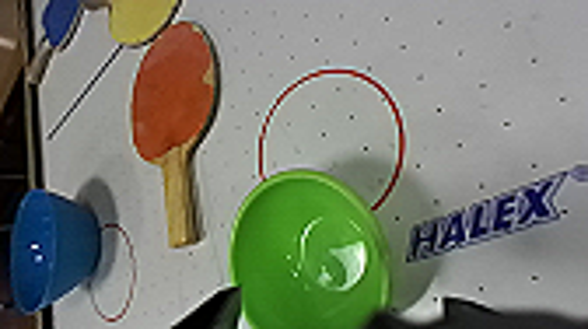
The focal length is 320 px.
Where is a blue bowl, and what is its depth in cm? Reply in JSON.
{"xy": [57, 232], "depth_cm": 37.5}
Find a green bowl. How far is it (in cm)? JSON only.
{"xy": [309, 257], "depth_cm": 23.1}
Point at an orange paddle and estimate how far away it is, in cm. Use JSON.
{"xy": [176, 82], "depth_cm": 35.7}
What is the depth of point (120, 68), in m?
0.462
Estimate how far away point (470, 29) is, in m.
0.189
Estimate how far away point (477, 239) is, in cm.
17.6
